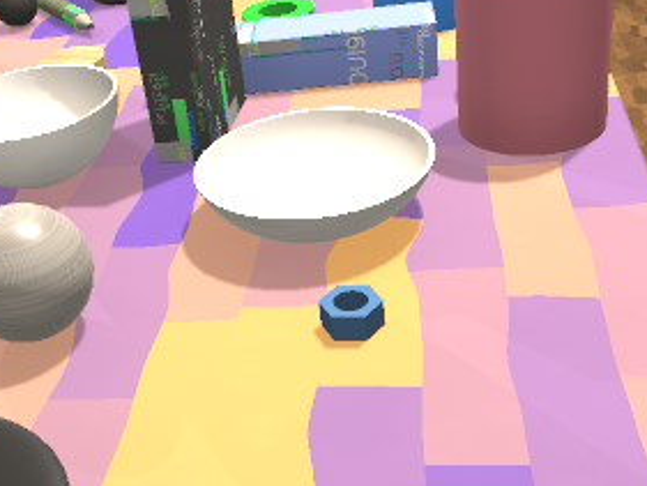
* **camera-to-pixel (468, 93) distance:** 0.61 metres
* **farther from viewpoint pixel (360, 90) vs pixel (337, 457):** pixel (360, 90)
* **distance between the box at (339, 49) and pixel (468, 93):** 0.13 metres
* **depth at the box at (339, 49):** 0.71 metres
* **pixel (309, 127) observed depth:** 0.61 metres
